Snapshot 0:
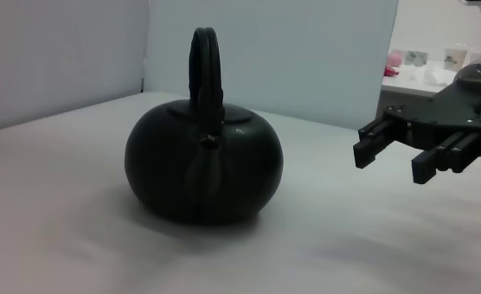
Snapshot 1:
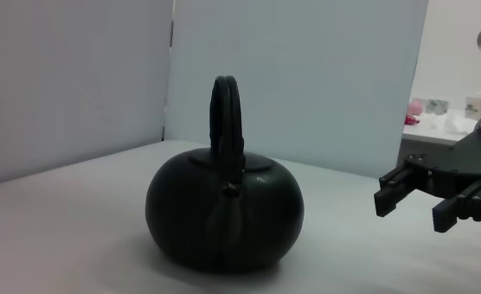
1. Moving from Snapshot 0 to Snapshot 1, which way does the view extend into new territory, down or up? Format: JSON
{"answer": "up"}
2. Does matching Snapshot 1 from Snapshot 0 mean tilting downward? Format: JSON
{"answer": "no"}
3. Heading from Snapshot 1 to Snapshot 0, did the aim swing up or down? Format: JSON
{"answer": "down"}
